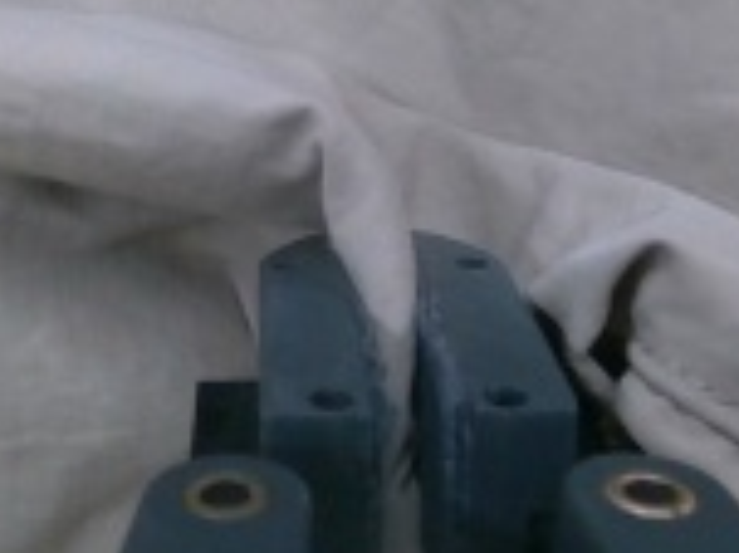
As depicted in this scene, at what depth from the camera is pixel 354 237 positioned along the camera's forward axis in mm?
111

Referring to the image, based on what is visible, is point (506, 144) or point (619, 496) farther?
point (506, 144)

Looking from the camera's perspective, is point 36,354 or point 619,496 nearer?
point 619,496

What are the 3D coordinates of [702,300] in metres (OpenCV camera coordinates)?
(0.031, 0.002, 0.103)

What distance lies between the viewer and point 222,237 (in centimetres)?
13.3

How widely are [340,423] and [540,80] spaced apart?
83 millimetres

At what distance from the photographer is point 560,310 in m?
0.108

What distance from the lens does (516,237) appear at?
130 millimetres

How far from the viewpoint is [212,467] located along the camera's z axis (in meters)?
0.073

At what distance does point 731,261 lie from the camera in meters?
0.106

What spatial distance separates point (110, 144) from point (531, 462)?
6.9 centimetres

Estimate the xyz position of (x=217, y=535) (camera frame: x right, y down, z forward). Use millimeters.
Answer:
(-9, 16, 65)

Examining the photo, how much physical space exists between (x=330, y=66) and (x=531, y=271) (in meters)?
0.045

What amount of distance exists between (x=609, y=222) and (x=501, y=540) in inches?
1.97

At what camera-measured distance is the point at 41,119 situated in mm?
125

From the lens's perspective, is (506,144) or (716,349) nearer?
(716,349)

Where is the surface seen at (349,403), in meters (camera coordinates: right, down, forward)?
(-0.002, 0.009, 0.080)

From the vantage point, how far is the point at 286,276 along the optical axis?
0.105 meters

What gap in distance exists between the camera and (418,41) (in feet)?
0.497

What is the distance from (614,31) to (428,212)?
4.0 centimetres

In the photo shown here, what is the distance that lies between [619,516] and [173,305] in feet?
0.248

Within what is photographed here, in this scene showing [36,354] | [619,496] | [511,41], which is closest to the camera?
[619,496]

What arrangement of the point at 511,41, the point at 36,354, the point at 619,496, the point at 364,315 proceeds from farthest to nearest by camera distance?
the point at 511,41, the point at 36,354, the point at 364,315, the point at 619,496
